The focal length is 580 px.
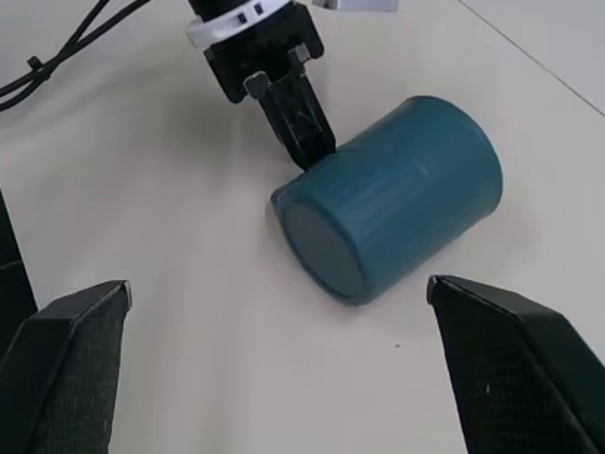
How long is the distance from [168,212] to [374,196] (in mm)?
138

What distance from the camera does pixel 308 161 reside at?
328mm

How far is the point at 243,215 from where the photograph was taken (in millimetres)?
350

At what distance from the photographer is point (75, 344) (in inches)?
2.74

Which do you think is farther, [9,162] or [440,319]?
[9,162]

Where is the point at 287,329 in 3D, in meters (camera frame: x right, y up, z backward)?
(-0.008, -0.054, -0.307)

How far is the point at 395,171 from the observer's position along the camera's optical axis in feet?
0.93

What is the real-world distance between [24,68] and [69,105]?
1.78 inches

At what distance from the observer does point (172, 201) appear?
0.36m

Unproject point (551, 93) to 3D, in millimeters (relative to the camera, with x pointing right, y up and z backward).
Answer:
(175, 94, -427)

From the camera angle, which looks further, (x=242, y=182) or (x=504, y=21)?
(x=504, y=21)

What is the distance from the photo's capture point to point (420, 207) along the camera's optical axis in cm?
28.1

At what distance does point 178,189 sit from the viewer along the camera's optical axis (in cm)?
36.2

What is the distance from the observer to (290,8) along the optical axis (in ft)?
0.98

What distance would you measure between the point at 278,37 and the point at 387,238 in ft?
0.39

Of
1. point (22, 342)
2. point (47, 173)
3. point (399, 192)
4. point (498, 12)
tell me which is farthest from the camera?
point (498, 12)

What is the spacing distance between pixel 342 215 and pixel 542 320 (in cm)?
20.1

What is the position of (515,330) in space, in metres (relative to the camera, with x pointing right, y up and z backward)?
(0.027, -0.013, -0.075)

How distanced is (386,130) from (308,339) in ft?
0.38

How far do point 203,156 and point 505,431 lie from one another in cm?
32.0

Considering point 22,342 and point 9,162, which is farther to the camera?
point 9,162

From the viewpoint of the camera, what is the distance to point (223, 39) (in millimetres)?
287

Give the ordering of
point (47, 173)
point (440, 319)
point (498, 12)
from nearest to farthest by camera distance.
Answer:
1. point (440, 319)
2. point (47, 173)
3. point (498, 12)
